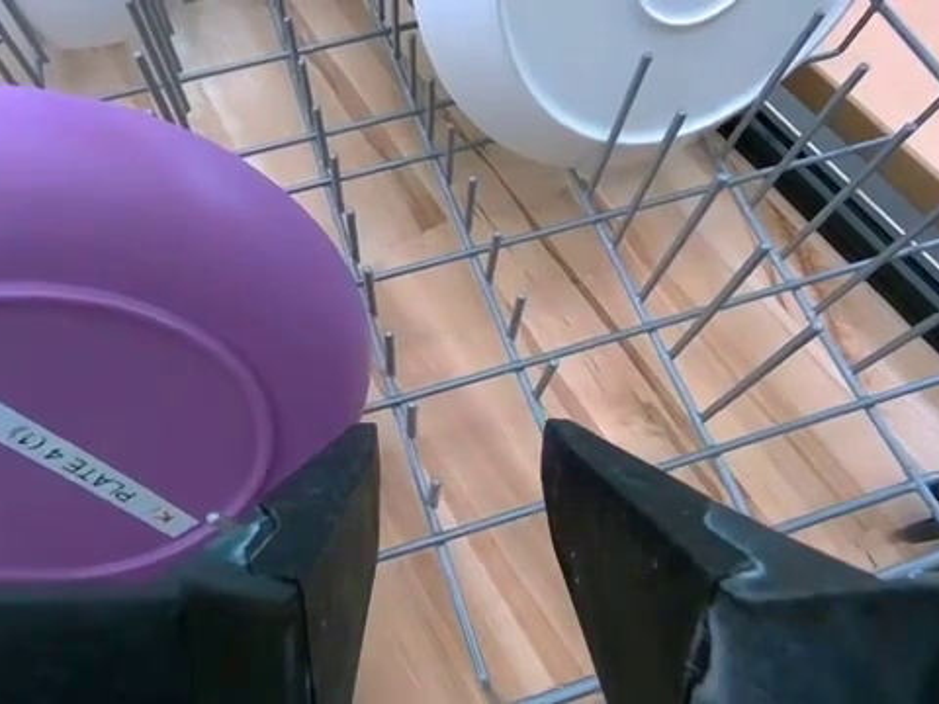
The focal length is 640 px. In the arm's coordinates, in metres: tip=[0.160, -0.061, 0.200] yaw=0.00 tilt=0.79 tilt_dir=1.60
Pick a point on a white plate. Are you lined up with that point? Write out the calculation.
White plate: at (535, 59)
Spot straight below the gripper: (449, 580)
Gap right in the picture ≈ 0.040 m
Gap up in the picture ≈ 0.200 m
Picture right, in the arm's axes = (cos(yaw), sin(yaw)) = (cos(0.00), sin(0.00)) = (1.000, 0.000)
Picture up, in the arm's axes = (-sin(yaw), cos(yaw)) = (0.000, 1.000)
Move = gap right × picture right + gap up × picture up = 0.040 × (1.000, 0.000) + 0.200 × (0.000, 1.000) = (0.040, 0.200) m
Goal = tip + move = (0.160, -0.061) + (0.040, 0.200) = (0.200, 0.139) m
Length of the move = √(0.040² + 0.200²) = 0.204 m
Lined up (within 0.02 m)? 0.204 ≥ 0.02, so no
